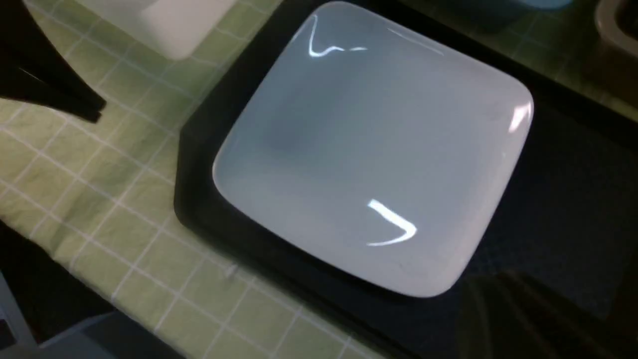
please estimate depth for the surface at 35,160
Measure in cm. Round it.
42 centimetres
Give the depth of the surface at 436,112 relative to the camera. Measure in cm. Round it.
43 centimetres
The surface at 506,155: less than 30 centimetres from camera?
no
